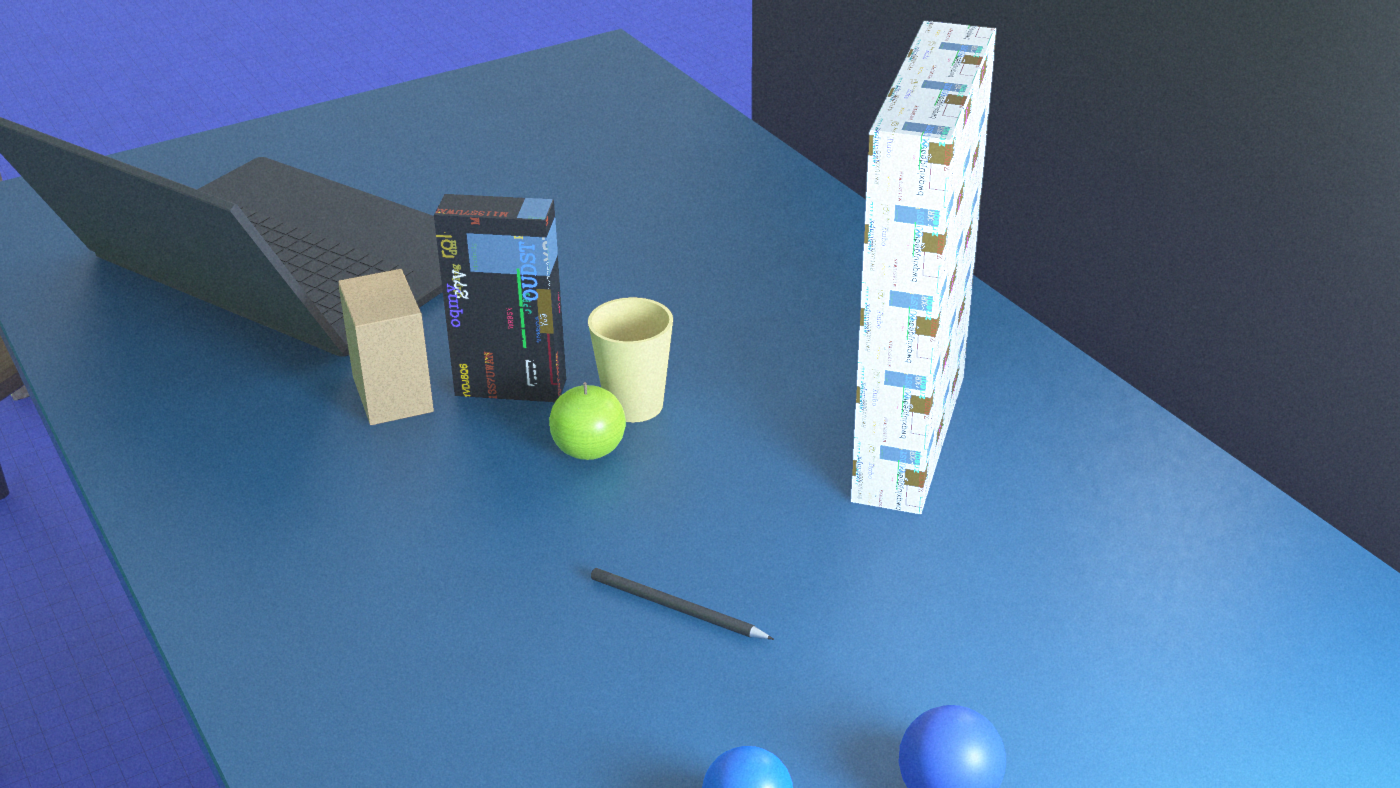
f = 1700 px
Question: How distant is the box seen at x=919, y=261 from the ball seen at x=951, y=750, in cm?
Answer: 35 cm

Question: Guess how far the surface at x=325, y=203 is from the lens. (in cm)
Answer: 172 cm

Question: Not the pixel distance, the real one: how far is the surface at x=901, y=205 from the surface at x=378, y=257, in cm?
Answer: 64 cm

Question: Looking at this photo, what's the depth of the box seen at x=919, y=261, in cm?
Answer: 119 cm

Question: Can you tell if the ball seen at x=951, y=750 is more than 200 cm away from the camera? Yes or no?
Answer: no

